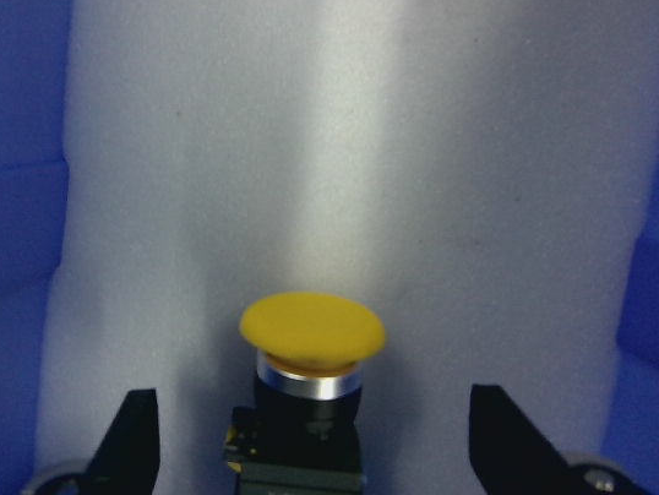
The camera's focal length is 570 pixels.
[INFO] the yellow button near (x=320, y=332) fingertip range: 22 millimeters
